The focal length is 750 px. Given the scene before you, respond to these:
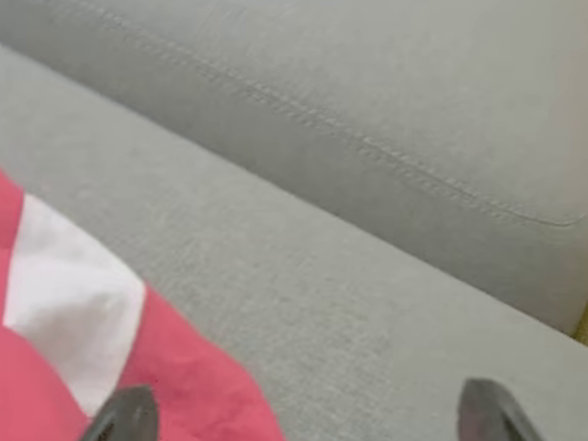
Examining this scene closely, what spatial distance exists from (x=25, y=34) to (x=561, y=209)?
379 mm

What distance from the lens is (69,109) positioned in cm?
36.6

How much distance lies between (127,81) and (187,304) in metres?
0.29

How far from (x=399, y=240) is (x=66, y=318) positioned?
1.074 feet

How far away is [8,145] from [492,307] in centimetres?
22.3

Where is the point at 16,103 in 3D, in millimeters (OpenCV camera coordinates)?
(-124, -51, 350)

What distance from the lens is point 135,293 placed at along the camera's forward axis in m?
0.22

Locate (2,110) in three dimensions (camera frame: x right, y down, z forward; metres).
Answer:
(-0.127, -0.047, 0.340)

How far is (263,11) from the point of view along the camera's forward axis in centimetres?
55.0

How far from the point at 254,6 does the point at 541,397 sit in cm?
35.9

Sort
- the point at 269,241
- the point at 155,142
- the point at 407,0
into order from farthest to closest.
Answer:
the point at 407,0
the point at 155,142
the point at 269,241

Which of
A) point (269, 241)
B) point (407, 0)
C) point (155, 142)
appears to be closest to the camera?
point (269, 241)

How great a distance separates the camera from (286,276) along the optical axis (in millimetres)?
304

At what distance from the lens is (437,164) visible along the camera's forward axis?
50.6 cm

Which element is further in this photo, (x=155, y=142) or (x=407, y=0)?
(x=407, y=0)

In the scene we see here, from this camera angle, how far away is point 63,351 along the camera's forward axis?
0.20 m

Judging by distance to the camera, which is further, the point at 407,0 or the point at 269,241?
the point at 407,0

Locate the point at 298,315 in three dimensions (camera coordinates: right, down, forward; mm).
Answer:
(2, 36, 284)

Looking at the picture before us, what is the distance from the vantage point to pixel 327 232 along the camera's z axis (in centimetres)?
35.8

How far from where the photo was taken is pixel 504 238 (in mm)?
499

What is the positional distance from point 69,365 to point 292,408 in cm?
7.7

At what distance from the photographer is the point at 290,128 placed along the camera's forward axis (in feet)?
1.67
